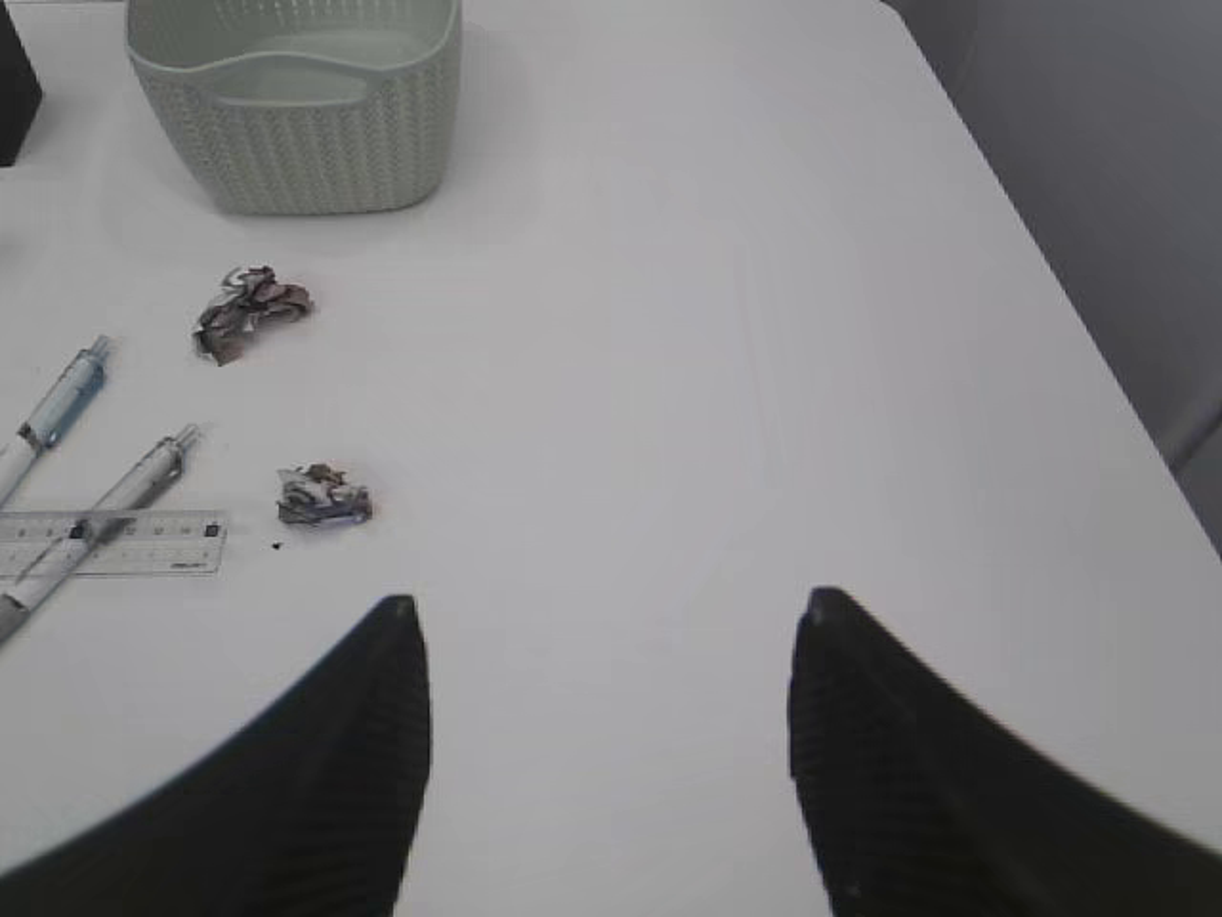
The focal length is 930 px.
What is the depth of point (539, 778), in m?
0.329
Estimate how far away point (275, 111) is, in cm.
43.1
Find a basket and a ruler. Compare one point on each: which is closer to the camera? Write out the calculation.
Basket: pixel (302, 106), depth: about 43.1 cm
Ruler: pixel (159, 543), depth: about 36.6 cm
Compare the depths: 36.6 < 43.1
Closer: ruler
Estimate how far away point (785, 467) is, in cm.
41.7
